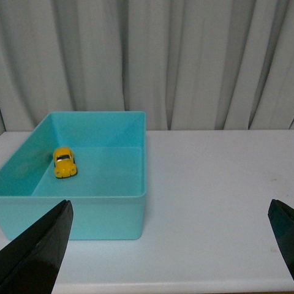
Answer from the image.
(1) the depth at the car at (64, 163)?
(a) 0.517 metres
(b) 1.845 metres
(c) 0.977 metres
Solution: a
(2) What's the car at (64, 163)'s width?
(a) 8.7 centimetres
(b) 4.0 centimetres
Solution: b
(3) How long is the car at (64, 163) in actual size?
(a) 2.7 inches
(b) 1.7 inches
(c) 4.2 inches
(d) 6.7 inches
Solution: a
